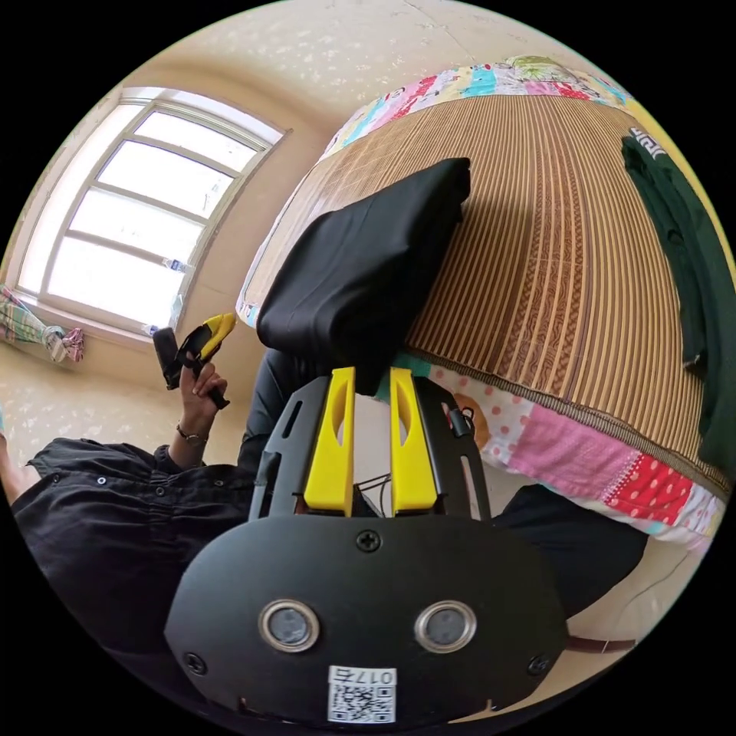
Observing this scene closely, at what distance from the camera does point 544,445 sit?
136mm

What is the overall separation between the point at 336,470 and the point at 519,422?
6.52 inches

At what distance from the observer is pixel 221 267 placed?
3.598 feet

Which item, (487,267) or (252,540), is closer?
(252,540)

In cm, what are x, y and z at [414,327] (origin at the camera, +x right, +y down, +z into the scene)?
(5.3, -5.5, 23.8)

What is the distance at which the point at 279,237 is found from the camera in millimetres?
732

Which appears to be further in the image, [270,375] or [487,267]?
[270,375]

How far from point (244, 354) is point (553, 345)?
1734 mm

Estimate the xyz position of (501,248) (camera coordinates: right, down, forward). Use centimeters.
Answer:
(15.1, -14.4, 18.8)

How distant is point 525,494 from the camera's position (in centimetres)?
22.7

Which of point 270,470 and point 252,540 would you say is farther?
point 270,470

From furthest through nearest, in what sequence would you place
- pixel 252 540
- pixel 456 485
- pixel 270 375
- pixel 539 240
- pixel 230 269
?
pixel 230 269 > pixel 270 375 > pixel 539 240 > pixel 456 485 > pixel 252 540

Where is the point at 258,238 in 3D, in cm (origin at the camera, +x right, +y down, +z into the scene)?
(-73.4, -91.5, 114.7)

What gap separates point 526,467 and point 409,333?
186mm

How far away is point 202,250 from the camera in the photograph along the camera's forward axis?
3.252 ft

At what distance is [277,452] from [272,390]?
43.3 centimetres

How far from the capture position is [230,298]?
120.3 centimetres

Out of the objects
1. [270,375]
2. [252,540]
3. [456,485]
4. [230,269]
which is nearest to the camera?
[252,540]

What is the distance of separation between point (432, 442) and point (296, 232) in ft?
2.597

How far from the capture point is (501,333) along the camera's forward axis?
17.7 cm

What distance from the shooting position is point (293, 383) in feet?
1.567

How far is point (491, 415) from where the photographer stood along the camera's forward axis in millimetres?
175

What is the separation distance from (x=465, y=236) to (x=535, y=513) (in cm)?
35.4
